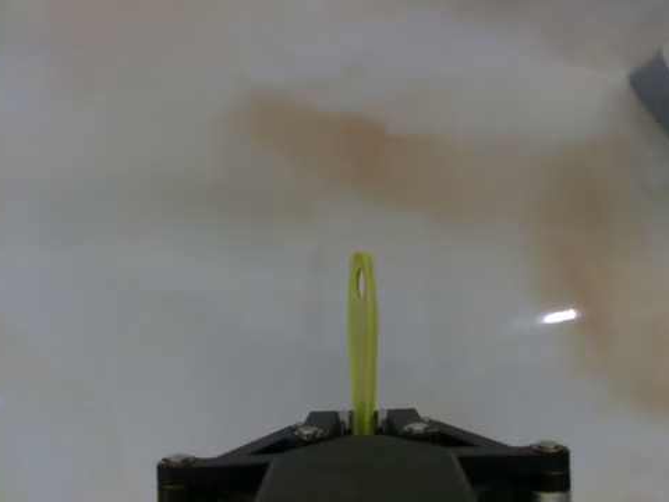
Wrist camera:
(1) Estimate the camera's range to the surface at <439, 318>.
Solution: 339 mm
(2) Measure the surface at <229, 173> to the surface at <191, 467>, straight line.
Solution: 243 mm
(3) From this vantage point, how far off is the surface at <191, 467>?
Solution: 121 mm
